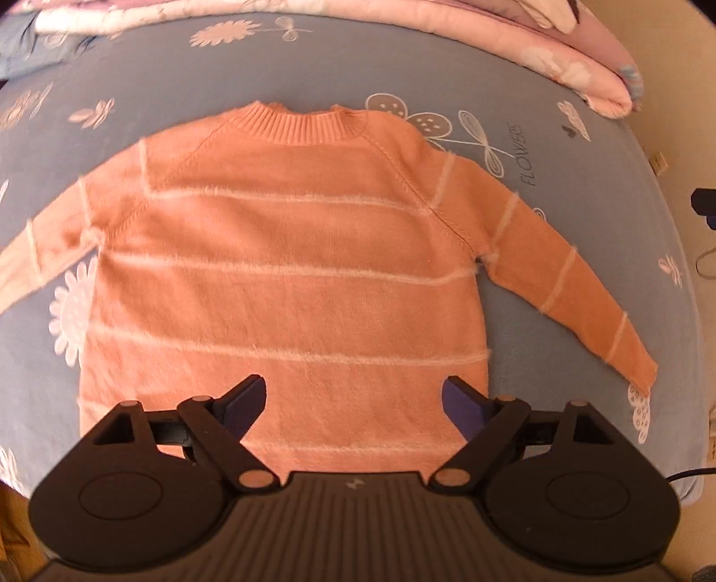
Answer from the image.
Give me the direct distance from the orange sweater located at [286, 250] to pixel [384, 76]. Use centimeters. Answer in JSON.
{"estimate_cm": 34.8}
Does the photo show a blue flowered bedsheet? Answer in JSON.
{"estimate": true}
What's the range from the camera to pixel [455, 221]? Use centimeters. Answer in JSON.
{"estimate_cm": 36.1}
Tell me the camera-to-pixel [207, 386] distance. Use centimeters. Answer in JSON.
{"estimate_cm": 28.4}
